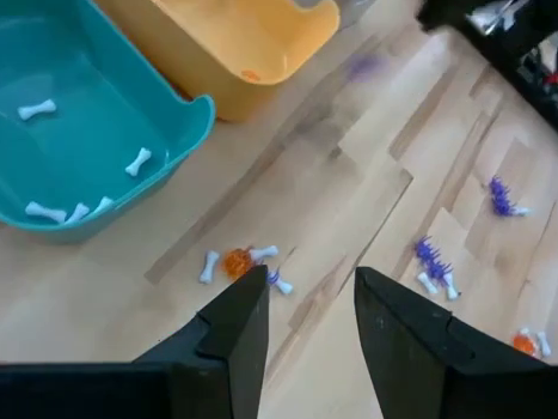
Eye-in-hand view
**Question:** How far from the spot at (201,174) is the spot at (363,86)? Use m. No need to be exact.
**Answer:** It comes to 0.23 meters.

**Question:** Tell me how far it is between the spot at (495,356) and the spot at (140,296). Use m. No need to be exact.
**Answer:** About 0.26 meters apart.

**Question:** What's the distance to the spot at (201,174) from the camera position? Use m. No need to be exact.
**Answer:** It's roughly 0.33 meters from the lens.

